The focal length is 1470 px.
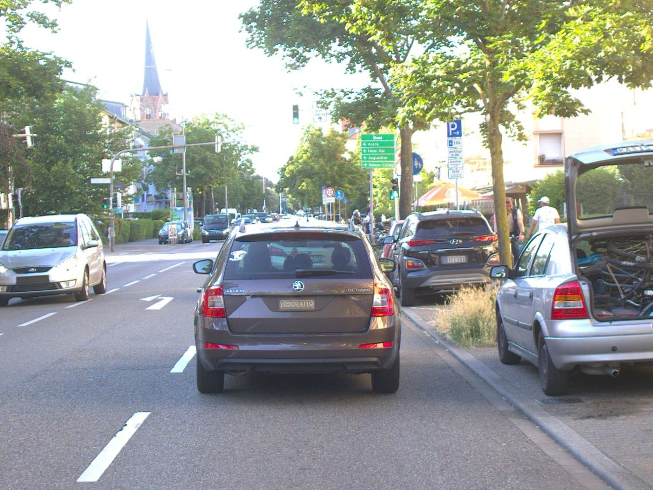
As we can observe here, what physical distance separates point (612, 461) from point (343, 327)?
2980mm

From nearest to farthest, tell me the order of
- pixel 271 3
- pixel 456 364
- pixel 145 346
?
pixel 456 364 → pixel 145 346 → pixel 271 3

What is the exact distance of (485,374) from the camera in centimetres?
1439

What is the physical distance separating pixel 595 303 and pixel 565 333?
33 centimetres

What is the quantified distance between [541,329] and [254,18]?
23929 mm

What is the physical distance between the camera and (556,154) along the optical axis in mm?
77502

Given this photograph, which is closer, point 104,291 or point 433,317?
point 433,317

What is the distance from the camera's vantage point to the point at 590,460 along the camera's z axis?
9.13 m

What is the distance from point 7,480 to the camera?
8505mm

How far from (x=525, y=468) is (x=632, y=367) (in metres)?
3.04

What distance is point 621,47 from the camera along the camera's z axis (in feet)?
53.3

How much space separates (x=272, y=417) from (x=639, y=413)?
279 cm

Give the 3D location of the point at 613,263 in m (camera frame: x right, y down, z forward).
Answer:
(2.37, 0.16, 12.19)

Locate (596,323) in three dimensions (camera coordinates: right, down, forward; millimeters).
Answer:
(2116, 609, 11617)

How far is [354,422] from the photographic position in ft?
35.9

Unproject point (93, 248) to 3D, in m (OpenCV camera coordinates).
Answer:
(-4.59, 0.06, 28.99)

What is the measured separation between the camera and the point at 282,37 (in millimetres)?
34388

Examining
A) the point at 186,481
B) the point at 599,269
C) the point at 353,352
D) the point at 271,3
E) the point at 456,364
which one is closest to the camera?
the point at 186,481

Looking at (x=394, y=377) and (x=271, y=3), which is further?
(x=271, y=3)

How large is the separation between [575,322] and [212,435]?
3.12 m

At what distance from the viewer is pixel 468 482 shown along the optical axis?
8.54 meters

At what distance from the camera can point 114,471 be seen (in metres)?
8.85

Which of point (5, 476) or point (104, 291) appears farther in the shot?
point (104, 291)
